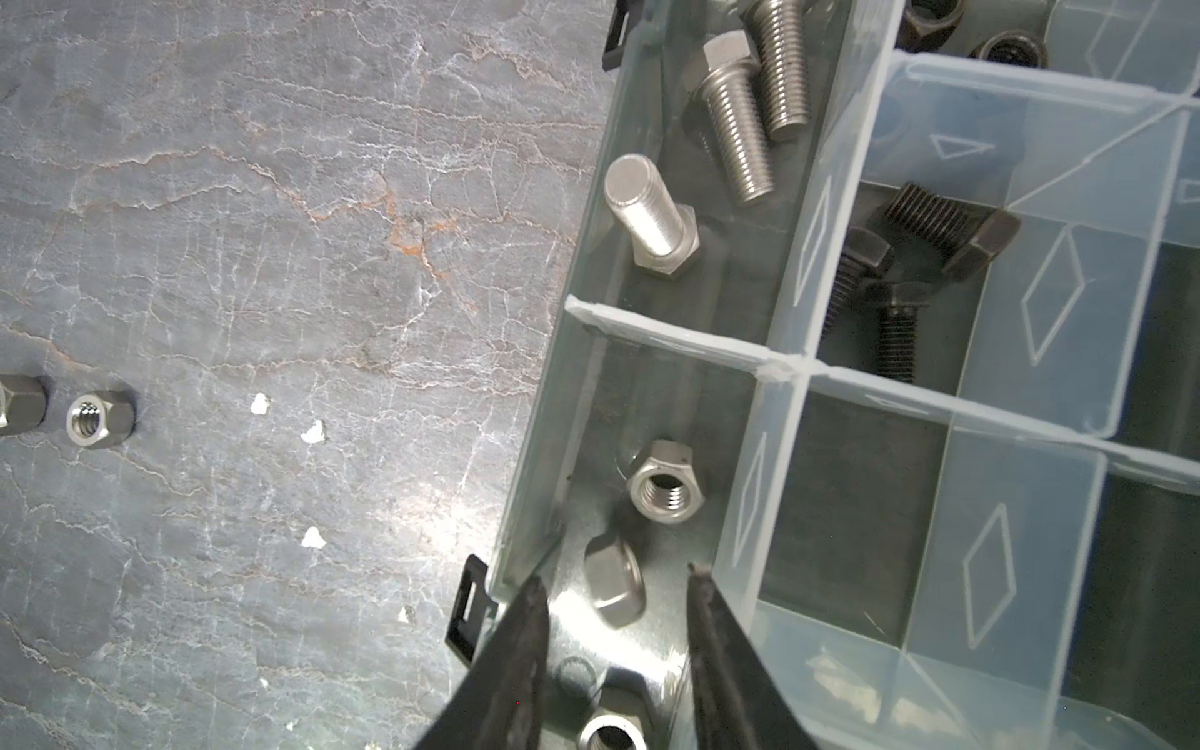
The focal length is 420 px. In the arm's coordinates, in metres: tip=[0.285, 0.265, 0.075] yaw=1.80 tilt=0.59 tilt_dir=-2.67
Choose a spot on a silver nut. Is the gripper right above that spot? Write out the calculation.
Silver nut: at (614, 588)
Going straight down, the gripper lands at: (637, 531)
Error right in the image ~ -0.007 m
Error up in the image ~ -0.018 m
Image right, in the arm's axes = (cos(yaw), sin(yaw)) = (cos(1.80), sin(1.80)) = (-0.227, 0.974)
Image up, in the arm's axes = (-sin(yaw), cos(yaw)) = (-0.974, -0.227)
Move = error right * image right + error up * image up = -0.007 * (-0.227, 0.974) + (-0.018) * (-0.974, -0.227) = (0.019, -0.003) m
New position = tip + move = (0.285, 0.265) + (0.019, -0.003) = (0.304, 0.262) m
Length of the move = sqrt(0.019**2 + (-0.003)**2) = 0.019 m
Lined up (within 0.02 m)? 0.019 < 0.02, so yes
